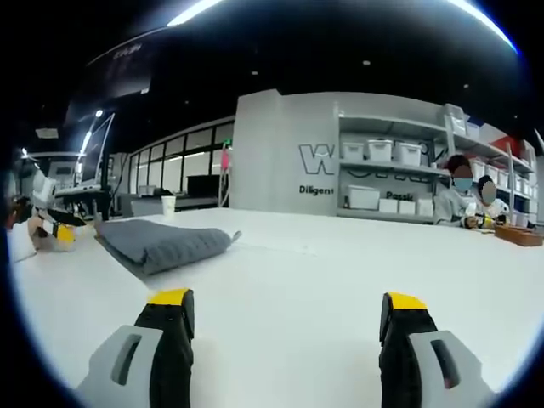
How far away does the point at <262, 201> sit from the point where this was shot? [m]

2.72

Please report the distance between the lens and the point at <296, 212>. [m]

2.71

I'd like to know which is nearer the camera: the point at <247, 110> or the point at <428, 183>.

point at <428, 183>

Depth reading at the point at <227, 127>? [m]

3.52

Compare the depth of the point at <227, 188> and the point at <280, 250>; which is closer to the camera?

point at <280, 250>

